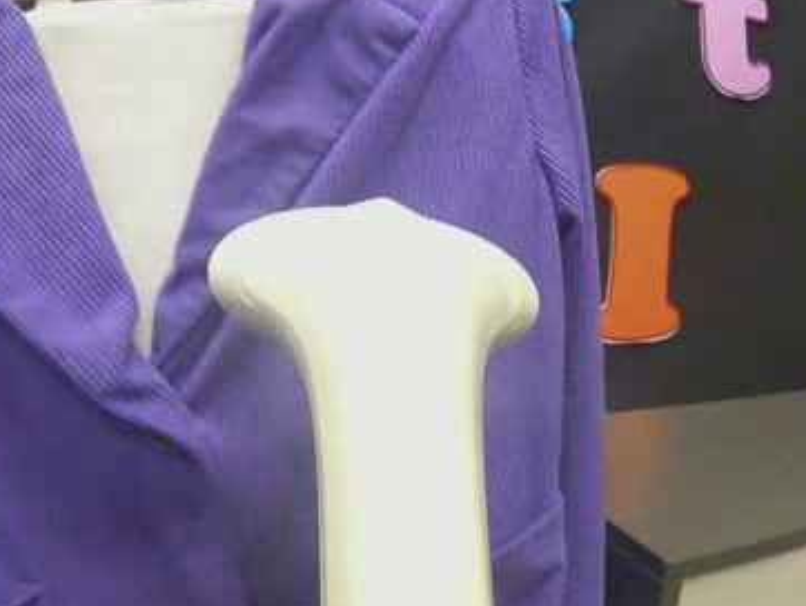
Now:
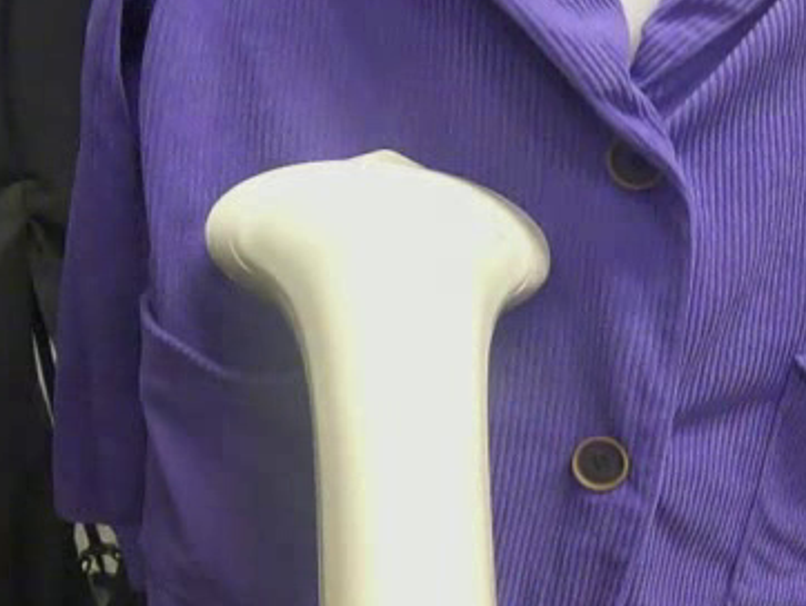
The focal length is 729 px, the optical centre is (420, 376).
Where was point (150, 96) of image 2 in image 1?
out of view
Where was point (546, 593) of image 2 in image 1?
out of view
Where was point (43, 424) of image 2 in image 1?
out of view
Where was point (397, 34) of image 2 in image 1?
out of view
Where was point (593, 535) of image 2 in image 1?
out of view
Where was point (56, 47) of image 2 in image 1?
out of view
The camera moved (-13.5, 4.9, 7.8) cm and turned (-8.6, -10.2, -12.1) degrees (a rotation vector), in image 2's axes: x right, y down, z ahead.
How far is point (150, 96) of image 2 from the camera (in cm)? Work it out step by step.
Match in image 1: out of view, so can't triangulate
Estimated depth ≈ 24.1 cm
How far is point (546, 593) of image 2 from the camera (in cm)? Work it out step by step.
Match in image 1: out of view, so can't triangulate
Estimated depth ≈ 29.7 cm
